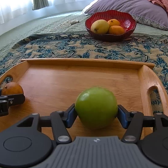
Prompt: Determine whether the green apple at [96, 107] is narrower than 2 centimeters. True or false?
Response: False

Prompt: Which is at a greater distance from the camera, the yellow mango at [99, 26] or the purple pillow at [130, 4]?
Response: The purple pillow

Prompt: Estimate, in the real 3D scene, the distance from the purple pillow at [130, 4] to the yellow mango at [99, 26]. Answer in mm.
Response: About 482 millimeters

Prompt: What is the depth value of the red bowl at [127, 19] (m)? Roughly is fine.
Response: About 0.44 meters

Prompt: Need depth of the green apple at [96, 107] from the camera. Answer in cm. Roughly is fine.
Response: About 11 centimeters

